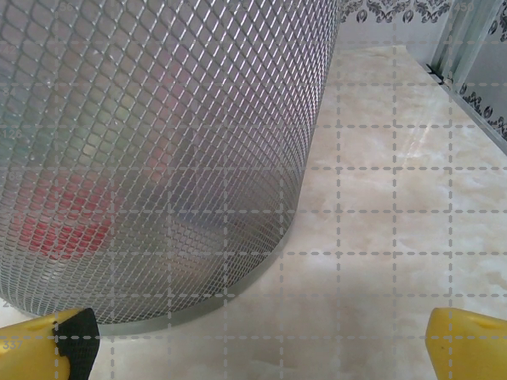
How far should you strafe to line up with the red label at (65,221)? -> 0.062 m left.
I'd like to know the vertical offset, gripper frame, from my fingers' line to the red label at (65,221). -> 0.021 m up.
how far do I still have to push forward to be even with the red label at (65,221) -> 0.023 m.
